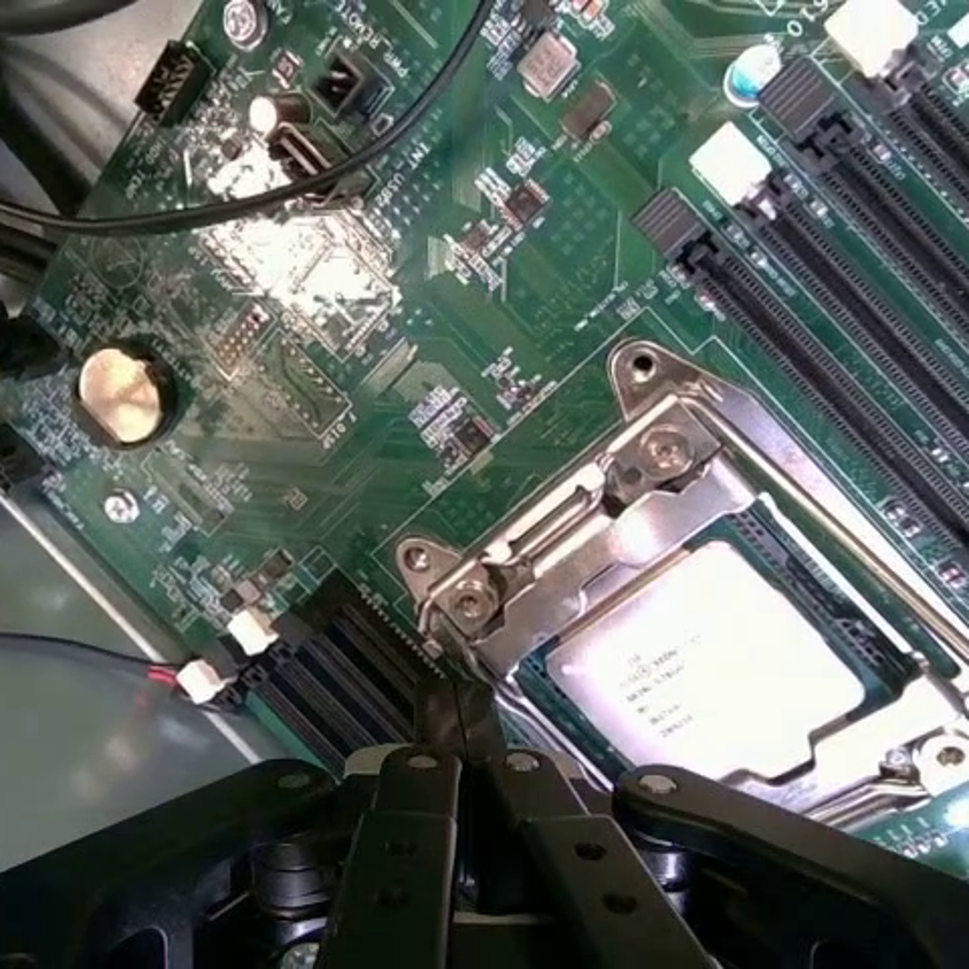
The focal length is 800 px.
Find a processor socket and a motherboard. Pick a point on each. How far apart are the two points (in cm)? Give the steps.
Processor socket: at (705, 675), depth ≈ 14.1 cm
Motherboard: at (620, 404), depth ≈ 13.6 cm
Gap in the image plane ≈ 5.0 cm
Depth gap = 14.1 - 13.6 = 0.5 cm
Straight-line distance = sqrt(gap in the image plane^2 + depth gap^2) = sqrt(5.0^2 + 0.5^2) = 5.0 cm
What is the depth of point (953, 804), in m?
0.14
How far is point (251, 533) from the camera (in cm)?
17.4
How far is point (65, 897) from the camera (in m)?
0.08
